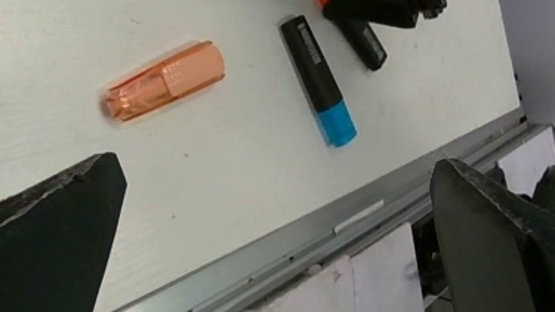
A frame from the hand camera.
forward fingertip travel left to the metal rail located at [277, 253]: 10cm
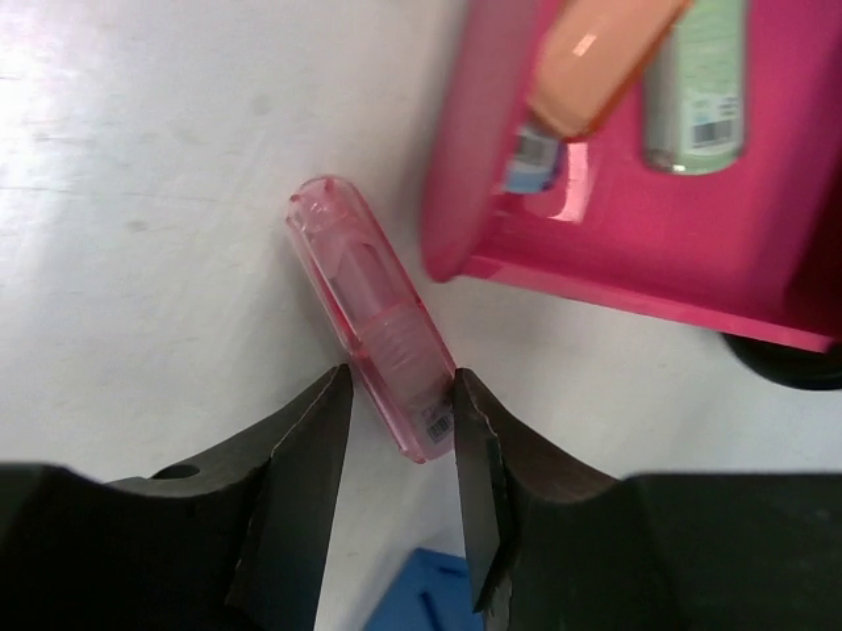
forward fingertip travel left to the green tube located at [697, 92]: 5cm
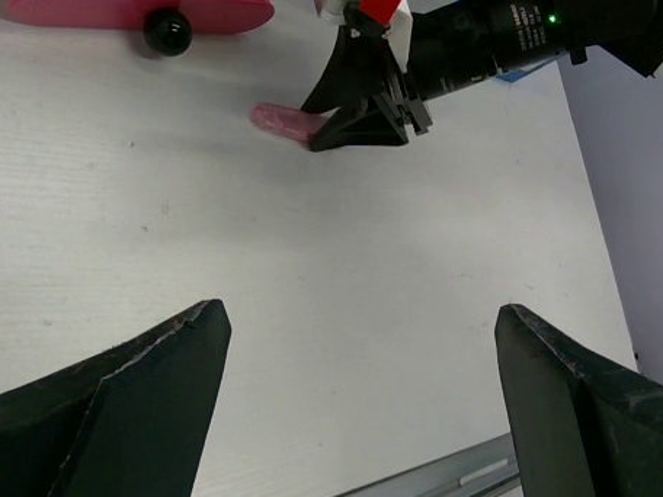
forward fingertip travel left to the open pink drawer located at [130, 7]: 26cm
